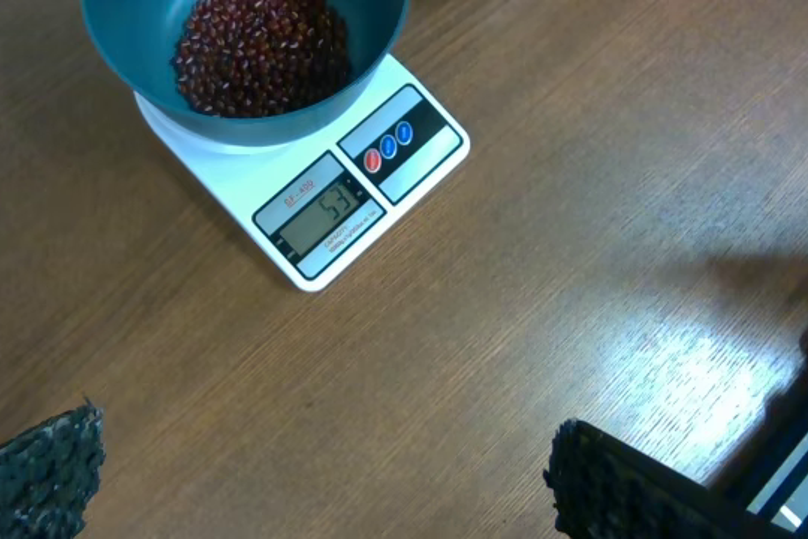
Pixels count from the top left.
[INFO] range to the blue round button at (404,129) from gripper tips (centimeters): 26
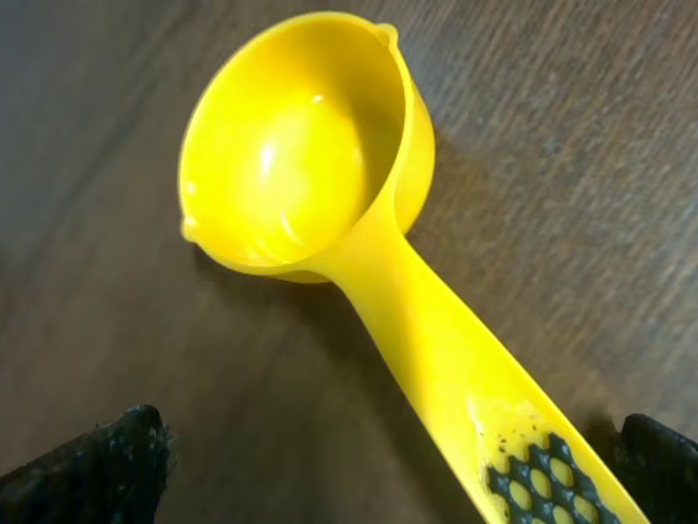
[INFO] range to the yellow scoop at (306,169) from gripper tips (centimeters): 8
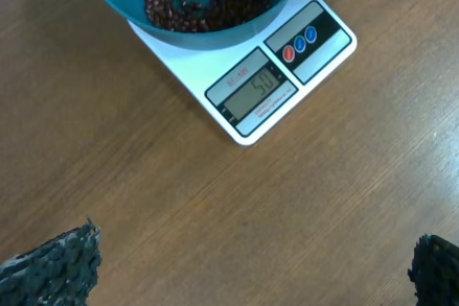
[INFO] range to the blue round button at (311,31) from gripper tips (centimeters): 27
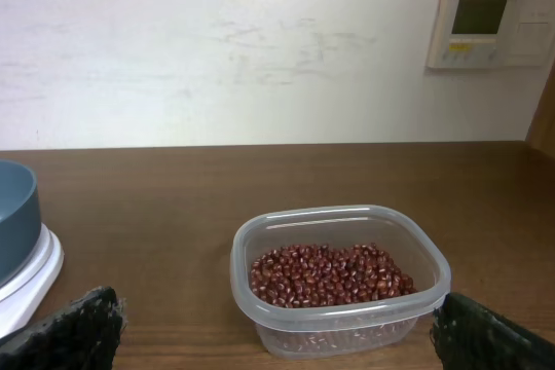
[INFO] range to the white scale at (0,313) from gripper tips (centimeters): 29
